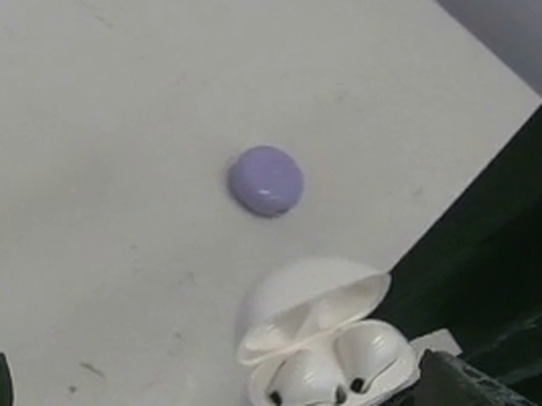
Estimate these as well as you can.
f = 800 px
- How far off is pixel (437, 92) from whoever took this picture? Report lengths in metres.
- 0.685 metres
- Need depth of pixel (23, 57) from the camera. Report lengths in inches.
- 20.9 inches
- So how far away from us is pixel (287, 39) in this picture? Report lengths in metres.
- 0.645 metres
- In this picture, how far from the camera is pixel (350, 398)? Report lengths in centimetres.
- 19.8 centimetres
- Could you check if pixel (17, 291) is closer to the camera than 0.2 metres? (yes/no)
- no
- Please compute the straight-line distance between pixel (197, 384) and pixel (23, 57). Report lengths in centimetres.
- 24.8 centimetres
